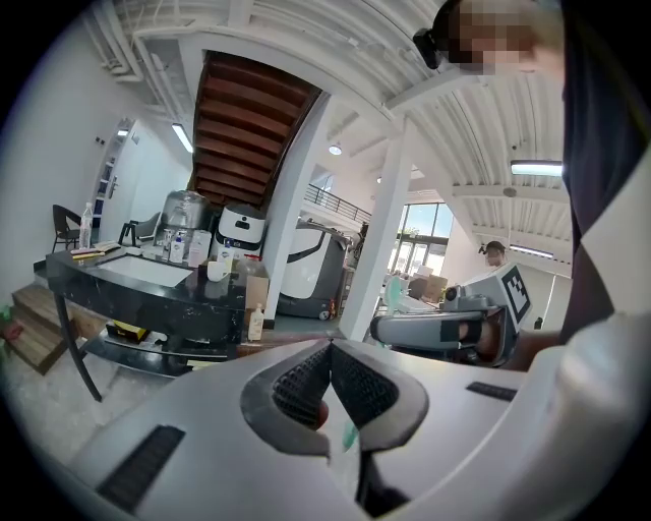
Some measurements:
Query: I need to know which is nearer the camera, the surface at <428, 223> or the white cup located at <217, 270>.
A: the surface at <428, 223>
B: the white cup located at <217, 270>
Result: B: the white cup located at <217, 270>
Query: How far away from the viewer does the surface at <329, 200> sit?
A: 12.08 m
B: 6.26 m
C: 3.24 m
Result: B: 6.26 m
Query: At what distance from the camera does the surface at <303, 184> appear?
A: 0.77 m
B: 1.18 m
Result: B: 1.18 m
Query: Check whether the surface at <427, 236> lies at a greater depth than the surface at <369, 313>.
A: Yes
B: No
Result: A: Yes
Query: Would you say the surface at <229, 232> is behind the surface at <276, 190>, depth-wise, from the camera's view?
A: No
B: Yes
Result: A: No
